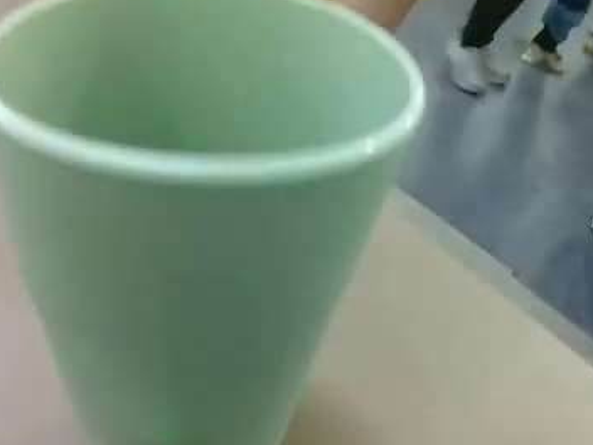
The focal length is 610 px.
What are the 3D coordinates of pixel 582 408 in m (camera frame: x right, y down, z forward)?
(0.135, 0.086, 0.254)

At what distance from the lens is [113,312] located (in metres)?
0.106

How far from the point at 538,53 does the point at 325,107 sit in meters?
2.953

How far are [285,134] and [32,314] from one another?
0.520 feet

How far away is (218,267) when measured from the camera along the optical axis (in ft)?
0.317

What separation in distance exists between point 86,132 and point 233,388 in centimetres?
7.4

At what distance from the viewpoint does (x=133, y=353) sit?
0.114m

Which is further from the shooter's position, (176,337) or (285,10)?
(285,10)

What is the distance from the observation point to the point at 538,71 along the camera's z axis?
2642 millimetres

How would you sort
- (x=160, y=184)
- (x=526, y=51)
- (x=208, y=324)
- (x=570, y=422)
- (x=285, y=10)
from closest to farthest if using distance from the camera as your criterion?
(x=160, y=184), (x=208, y=324), (x=285, y=10), (x=570, y=422), (x=526, y=51)

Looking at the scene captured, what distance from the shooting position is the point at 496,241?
1660mm

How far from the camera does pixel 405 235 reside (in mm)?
323

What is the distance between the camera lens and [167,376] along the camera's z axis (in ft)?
0.390

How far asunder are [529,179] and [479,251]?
1.596 ft

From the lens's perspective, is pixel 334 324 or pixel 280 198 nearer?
pixel 280 198

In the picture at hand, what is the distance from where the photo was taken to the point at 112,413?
137 millimetres

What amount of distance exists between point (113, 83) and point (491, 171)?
1.914 m

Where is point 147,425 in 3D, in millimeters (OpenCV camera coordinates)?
(-36, 48, 135)

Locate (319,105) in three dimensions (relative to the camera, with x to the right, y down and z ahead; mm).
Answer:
(5, -28, 143)

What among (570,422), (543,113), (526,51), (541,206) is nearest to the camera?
(570,422)

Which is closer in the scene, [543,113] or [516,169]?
[516,169]

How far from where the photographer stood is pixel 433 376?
0.255 meters

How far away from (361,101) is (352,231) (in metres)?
0.038
